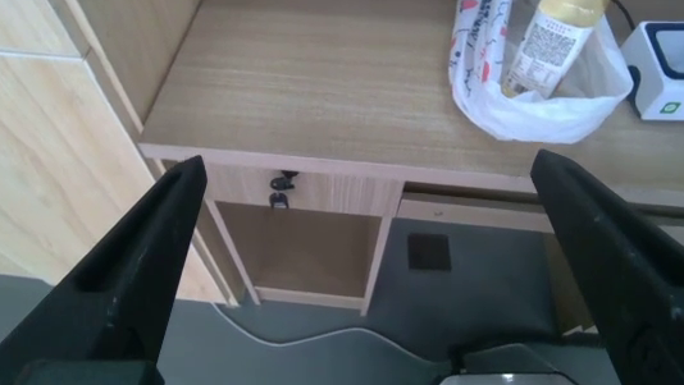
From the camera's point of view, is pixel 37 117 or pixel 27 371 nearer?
pixel 27 371

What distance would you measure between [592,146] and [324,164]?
31.9cm

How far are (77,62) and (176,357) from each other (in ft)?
2.772

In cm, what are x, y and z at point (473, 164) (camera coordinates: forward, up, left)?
(48.7, 3.1, -14.7)

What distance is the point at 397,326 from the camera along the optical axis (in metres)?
1.090

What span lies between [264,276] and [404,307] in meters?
0.373

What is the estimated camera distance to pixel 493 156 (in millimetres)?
494

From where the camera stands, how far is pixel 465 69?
503mm

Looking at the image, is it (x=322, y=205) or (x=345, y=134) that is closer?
(x=345, y=134)

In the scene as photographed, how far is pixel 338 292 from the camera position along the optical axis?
1.012 meters

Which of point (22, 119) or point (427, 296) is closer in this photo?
point (22, 119)

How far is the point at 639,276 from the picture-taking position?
8.6 cm

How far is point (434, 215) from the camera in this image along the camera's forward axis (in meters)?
0.603

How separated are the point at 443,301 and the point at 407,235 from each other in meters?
0.204

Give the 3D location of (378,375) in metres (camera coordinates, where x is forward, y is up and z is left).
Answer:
(1.027, -0.439, -0.085)

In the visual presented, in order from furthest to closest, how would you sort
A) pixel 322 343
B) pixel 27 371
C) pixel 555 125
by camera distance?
pixel 322 343 → pixel 555 125 → pixel 27 371

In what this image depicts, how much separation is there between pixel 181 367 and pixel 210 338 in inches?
3.64

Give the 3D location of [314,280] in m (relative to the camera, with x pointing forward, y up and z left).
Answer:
(1.022, -0.213, 0.069)

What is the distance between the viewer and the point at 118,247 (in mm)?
90

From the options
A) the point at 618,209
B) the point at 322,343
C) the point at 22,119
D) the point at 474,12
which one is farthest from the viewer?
the point at 322,343

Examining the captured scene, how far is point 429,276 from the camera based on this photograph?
116.7cm

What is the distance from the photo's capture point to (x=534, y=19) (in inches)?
18.18

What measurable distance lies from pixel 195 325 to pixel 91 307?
1.102 meters
